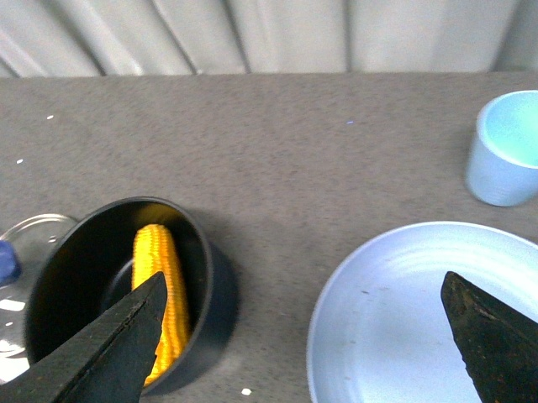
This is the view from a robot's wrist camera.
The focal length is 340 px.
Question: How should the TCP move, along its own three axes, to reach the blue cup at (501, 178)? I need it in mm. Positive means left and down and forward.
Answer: [-180, 46, 170]

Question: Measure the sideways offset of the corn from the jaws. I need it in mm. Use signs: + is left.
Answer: 119

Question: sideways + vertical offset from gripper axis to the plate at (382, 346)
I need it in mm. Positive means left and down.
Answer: [-85, 171]

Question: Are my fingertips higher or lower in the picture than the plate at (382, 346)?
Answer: higher

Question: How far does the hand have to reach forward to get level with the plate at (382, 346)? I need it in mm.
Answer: 106

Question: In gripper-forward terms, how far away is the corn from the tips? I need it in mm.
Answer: 181

